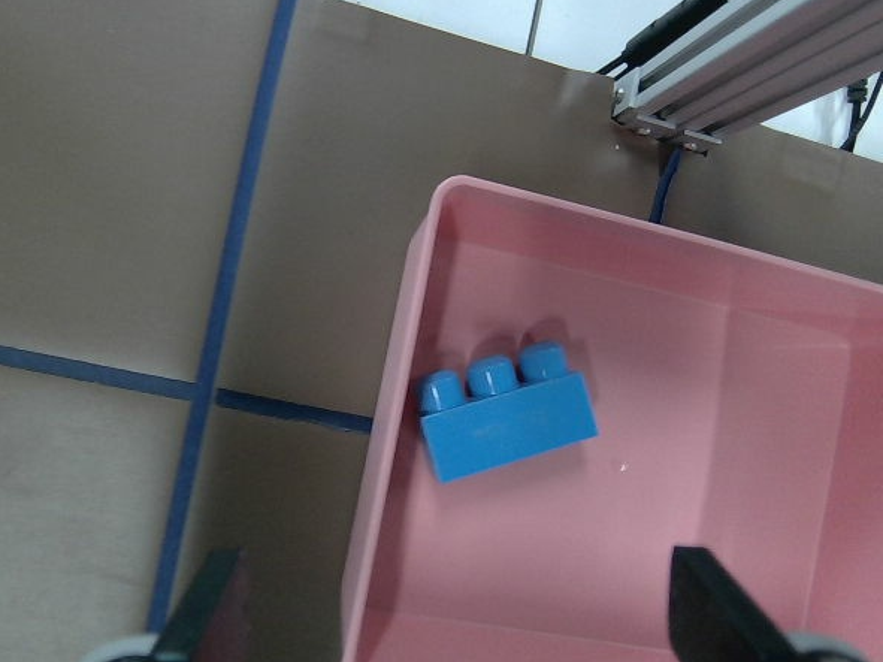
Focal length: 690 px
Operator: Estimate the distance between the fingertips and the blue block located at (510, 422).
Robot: About 220 mm.
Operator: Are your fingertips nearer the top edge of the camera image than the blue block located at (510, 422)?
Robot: No.
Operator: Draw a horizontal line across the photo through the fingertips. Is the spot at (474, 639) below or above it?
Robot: Below.
